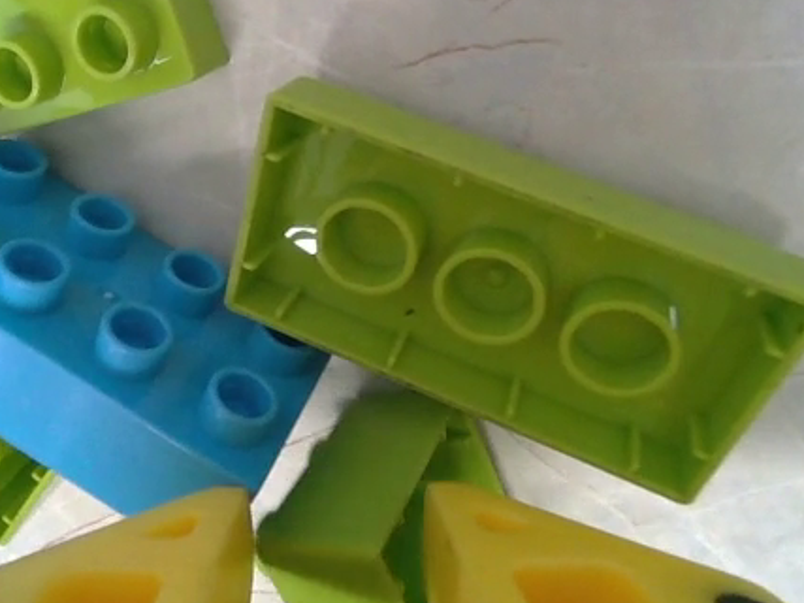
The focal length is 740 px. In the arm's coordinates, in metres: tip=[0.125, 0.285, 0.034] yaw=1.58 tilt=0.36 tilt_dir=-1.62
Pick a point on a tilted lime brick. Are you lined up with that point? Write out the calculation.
Tilted lime brick: at (362, 532)
Going straight down, the gripper lands at: (336, 521)
Gap right in the picture ≈ 0.005 m
Gap up in the picture ≈ 0.007 m
Picture right, in the arm's axes = (cos(yaw), sin(yaw)) = (cos(1.58), sin(1.58)) = (-0.009, 1.000)
Picture up, in the arm's axes = (-sin(yaw), cos(yaw)) = (-1.000, -0.009)
Move = gap right × picture right + gap up × picture up = 0.005 × (-0.009, 1.000) + 0.007 × (-1.000, -0.009) = (-0.007, 0.005) m
New position = tip + move = (0.125, 0.285) + (-0.007, 0.005) = (0.118, 0.290) m
Length of the move = √((-0.007)² + 0.005²) = 0.009 m
Lined up (within 0.02 m)? 0.009 < 0.02, so yes
